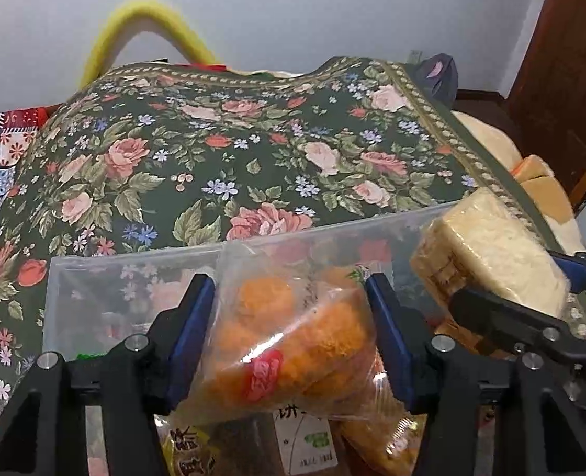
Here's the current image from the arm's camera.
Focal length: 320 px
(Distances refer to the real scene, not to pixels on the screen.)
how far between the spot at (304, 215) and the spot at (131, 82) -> Roughly 363 millimetres in a straight line.
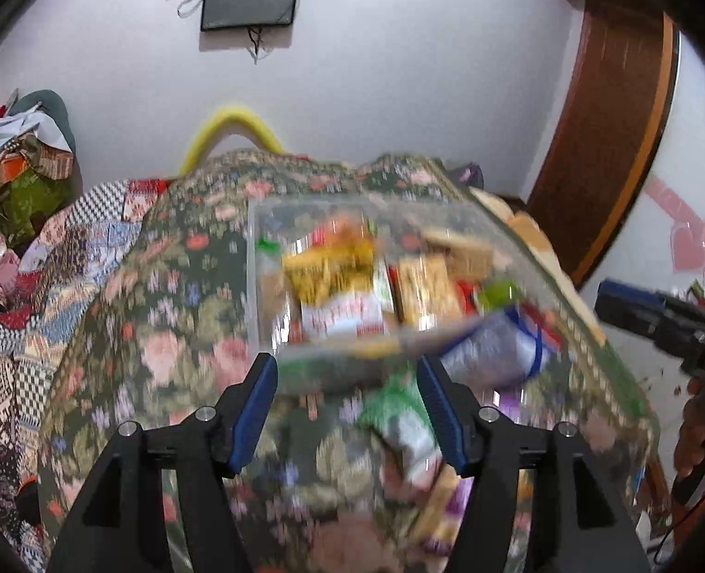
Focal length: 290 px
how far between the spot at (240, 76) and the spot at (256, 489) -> Roughly 1391 millimetres in a straight line.
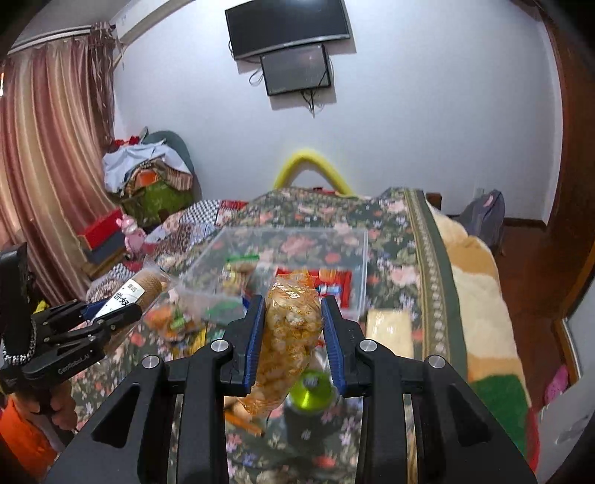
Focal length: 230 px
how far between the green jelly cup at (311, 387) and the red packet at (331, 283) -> Roughly 151 millimetres in a straight line.
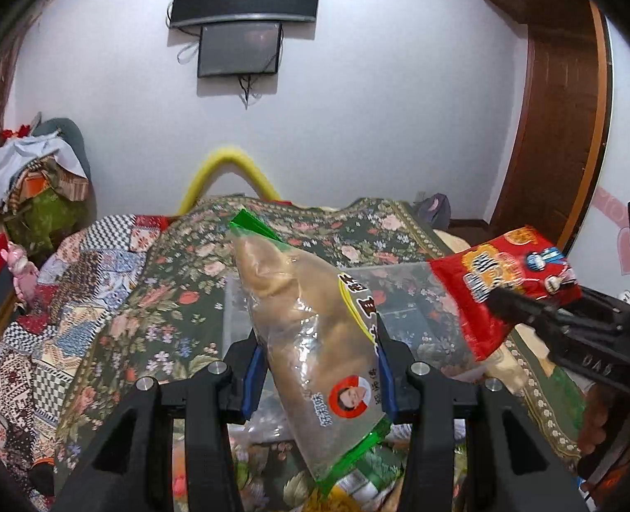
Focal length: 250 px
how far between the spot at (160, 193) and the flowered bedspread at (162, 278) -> Roughly 1117 millimetres in a straight line.
